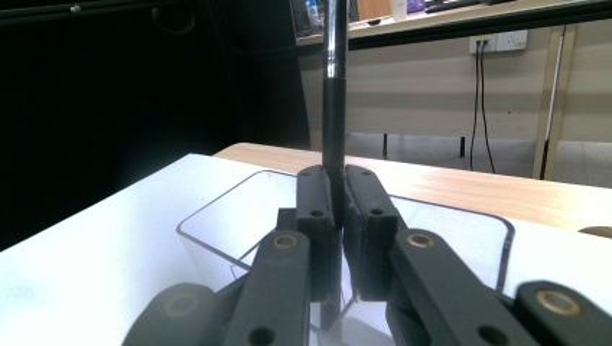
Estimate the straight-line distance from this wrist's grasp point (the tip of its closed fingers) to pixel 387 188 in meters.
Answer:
0.260

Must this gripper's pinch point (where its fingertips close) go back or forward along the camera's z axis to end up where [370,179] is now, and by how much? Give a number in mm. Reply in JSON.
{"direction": "back", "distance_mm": 18}

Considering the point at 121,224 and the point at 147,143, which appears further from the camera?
the point at 147,143

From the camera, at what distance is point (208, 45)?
1.332 m

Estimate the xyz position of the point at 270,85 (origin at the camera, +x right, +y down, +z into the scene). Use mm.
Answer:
(-147, -366, 1326)

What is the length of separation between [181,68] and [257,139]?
0.463 metres

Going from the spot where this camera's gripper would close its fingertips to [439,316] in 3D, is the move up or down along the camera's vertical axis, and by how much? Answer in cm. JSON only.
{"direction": "down", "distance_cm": 1.6}

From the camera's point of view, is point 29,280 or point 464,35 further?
point 464,35

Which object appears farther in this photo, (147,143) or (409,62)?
(409,62)

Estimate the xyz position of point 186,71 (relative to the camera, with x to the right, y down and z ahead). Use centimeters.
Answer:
(-48.2, -41.1, 127.2)

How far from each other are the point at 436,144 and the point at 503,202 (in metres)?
1.645

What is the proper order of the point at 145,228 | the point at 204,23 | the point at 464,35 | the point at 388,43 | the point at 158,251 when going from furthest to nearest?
the point at 204,23
the point at 388,43
the point at 464,35
the point at 145,228
the point at 158,251

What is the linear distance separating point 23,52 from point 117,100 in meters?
0.260

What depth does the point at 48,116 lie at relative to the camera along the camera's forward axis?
93.3 cm

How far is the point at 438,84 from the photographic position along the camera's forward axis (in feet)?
4.174

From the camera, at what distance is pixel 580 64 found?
101.5cm

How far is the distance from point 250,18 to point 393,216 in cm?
133.5

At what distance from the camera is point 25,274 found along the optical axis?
320 mm

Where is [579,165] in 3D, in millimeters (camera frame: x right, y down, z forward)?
(1181, -31, 1340)

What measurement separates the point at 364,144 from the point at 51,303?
1.874 meters

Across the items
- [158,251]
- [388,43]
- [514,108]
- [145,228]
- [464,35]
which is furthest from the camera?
[514,108]

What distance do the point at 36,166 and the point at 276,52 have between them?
0.866 meters

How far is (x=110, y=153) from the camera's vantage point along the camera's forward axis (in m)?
1.078

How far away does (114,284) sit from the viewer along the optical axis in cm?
27.7

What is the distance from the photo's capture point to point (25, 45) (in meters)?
0.887

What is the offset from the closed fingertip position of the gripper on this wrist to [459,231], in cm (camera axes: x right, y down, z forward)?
(4.9, 1.6, 0.6)

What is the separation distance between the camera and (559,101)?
3.582 ft
